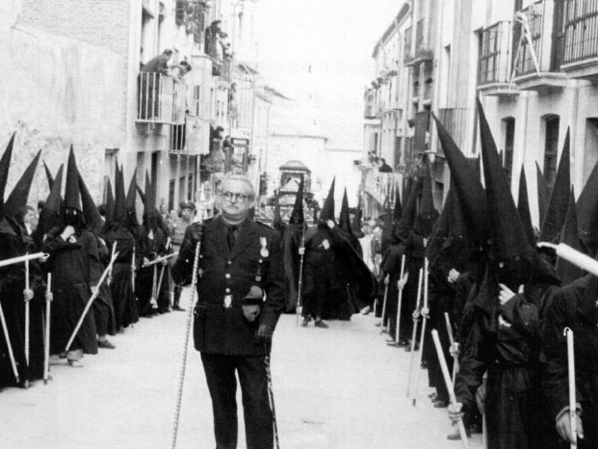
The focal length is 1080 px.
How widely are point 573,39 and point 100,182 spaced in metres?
11.5

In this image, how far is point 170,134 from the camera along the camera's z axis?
32964 mm

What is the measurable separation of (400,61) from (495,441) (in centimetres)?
3976

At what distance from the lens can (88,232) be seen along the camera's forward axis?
1243cm

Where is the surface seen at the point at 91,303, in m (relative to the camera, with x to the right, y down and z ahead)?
(-2.38, 0.91, 12.37)

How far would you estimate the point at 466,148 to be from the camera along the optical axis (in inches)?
979

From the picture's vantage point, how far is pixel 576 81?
52.7 ft

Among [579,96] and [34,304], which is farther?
[579,96]

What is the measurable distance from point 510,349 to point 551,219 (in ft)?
5.64

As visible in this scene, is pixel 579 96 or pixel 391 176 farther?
pixel 391 176

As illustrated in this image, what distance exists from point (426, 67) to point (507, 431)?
27583 mm

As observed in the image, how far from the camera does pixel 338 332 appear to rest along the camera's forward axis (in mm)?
17381

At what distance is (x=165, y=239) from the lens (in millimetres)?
17777

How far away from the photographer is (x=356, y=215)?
66.0ft

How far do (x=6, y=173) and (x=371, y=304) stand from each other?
10015 mm

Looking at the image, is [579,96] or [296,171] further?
[296,171]

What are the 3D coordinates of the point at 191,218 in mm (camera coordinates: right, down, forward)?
(-2074, -120, 20829)

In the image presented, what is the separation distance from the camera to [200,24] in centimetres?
3866

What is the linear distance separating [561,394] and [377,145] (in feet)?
168

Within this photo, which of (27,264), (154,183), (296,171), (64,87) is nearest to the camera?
(27,264)

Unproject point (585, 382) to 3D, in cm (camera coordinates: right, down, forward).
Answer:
(167, 92, 631)

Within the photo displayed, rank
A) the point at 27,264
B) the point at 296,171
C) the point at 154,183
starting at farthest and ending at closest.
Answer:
the point at 296,171 > the point at 154,183 > the point at 27,264

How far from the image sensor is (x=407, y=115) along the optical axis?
39229 mm
